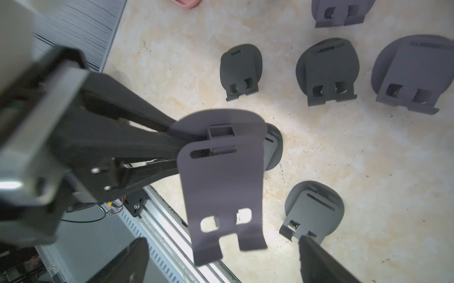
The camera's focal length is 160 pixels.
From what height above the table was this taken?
Approx. 29 cm
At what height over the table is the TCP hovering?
Approx. 21 cm
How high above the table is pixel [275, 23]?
Approx. 0 cm
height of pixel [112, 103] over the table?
Approx. 24 cm
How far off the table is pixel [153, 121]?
Approx. 22 cm
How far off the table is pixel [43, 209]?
Approx. 26 cm
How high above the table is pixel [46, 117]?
Approx. 26 cm
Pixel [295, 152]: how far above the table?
Approx. 0 cm
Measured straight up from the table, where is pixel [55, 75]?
Approx. 25 cm
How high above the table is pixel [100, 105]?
Approx. 24 cm
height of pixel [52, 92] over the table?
Approx. 26 cm
